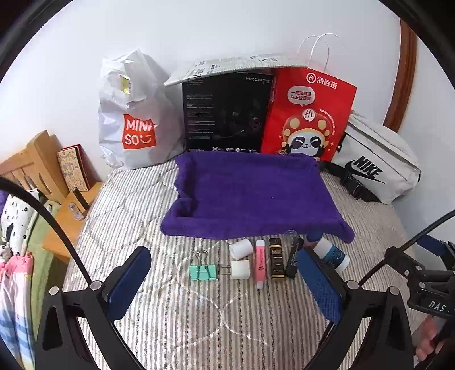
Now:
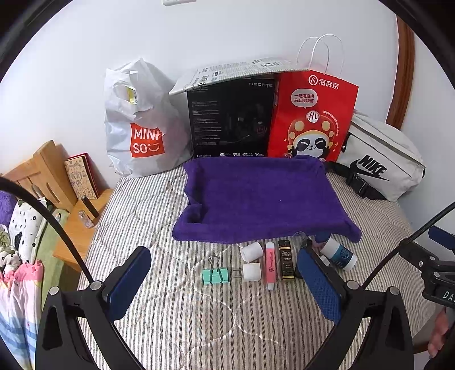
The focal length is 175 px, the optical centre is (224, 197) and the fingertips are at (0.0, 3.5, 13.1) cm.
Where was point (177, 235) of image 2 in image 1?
[165, 229]
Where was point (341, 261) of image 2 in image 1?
[333, 261]
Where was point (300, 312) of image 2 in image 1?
[290, 313]
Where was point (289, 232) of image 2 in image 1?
[280, 230]
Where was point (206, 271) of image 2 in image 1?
[193, 268]
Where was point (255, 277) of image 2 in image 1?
[244, 274]
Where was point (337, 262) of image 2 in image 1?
[329, 262]
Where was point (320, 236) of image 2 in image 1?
[312, 236]
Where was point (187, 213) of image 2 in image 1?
[177, 207]
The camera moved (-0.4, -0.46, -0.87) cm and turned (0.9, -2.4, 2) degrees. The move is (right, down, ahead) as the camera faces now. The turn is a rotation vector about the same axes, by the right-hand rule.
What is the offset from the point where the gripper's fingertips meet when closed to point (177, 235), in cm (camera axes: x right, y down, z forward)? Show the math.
In image 1: (165, 229)
Lens distortion: small
With the camera's turn undone = (165, 229) rotated by (-0.9, 2.4, -2) degrees = (174, 233)
Shift in x = 174 − 177 = -3 px, too small to triangulate
Depth ≈ 32.0 cm
Right of the camera ≈ -9.0 cm
Down from the camera ≈ 7.2 cm
Offset = (right, down, depth) − fingertips = (-9.0, 7.2, 32.0) − (0.0, 3.5, 13.1) = (-9.0, 3.7, 18.9) cm
If I closed now, would that point be between the fingertips? no
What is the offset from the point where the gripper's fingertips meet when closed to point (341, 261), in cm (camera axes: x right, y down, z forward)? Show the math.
In image 1: (333, 261)
Lens distortion: too large to triangulate
Depth ≈ 25.1 cm
Right of the camera ≈ 21.4 cm
Down from the camera ≈ 11.6 cm
Offset = (right, down, depth) − fingertips = (21.4, 11.6, 25.1) − (0.0, 3.5, 13.1) = (21.4, 8.1, 12.0) cm
If I closed now, would that point be between the fingertips? no
